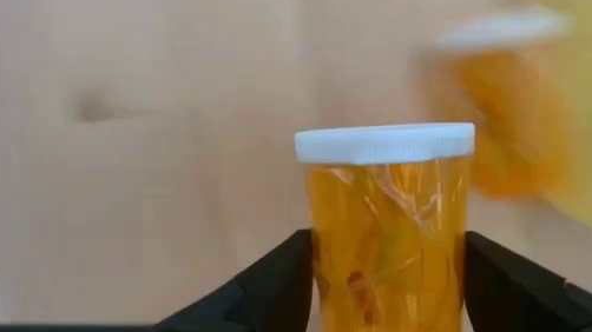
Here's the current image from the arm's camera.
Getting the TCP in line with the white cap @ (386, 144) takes 2mm to the left and 35mm up.
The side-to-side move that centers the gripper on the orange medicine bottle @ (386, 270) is 2mm to the left.
